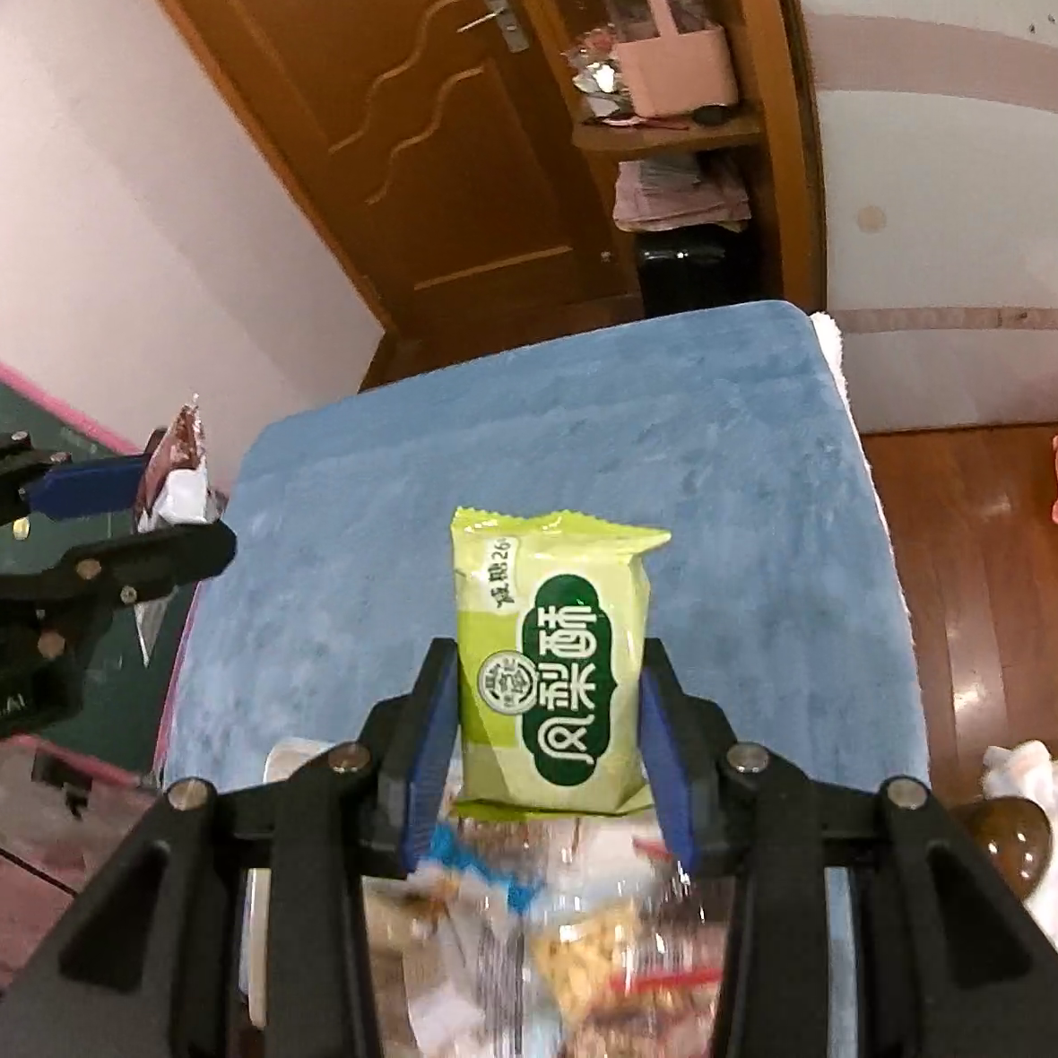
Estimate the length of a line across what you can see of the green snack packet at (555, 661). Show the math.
True size ≈ 3.8 cm
Endpoints: (460, 657), (640, 665)
Apparent size = √((640 − 460)² + (665 − 657)²) = 180 px
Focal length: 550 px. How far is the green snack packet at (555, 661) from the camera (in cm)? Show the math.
Distance = focal length × true size / apparent size = 550 × 3.8 / 180 = 11.6 cm
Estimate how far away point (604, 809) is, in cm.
10.6
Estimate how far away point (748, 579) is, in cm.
34.6
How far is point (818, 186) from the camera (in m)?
0.62
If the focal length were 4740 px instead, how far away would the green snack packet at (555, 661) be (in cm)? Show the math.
Distance = focal length × true size / apparent size = 4740 × 3.8 / 180 = 100.1 cm
